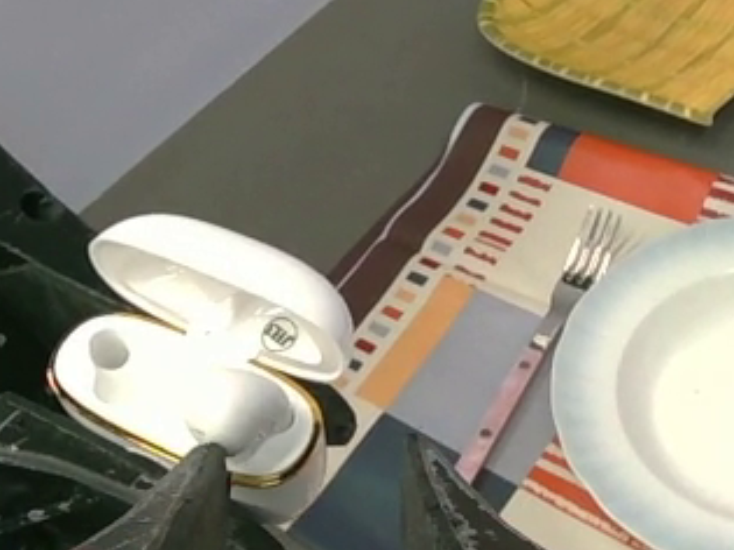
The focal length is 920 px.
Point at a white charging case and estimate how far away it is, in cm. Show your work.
Pixel: (241, 318)
Edges: (159, 458), (265, 245)
Size in the image = √((265 − 159)² + (458 − 245)²) = 238 px
Physical size ≈ 4.2 cm
Distance from the camera = focal length × physical size / size in the image = 920 × 4.2 / 238 = 16.2 cm
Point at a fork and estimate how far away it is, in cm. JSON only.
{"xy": [600, 243], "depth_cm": 54.6}
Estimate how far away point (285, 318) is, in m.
0.160
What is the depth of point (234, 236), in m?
0.163
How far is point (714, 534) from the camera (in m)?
0.400
